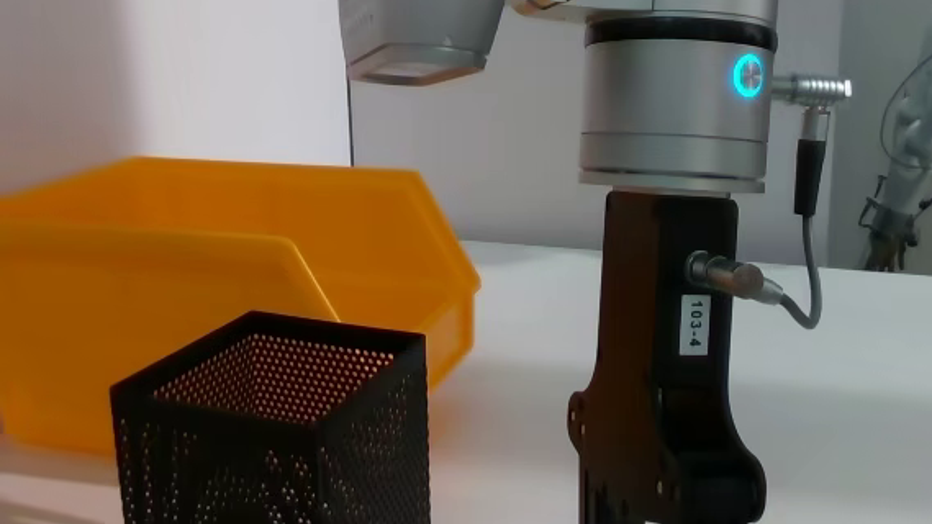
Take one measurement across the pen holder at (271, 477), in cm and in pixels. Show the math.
Physical size: about 9.8 cm
Edges: (117, 451), (428, 451)
Size in pixels = 428 - 117 = 311 px
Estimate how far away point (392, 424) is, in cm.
31.8
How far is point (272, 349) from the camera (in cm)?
35.9
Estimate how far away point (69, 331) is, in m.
0.466
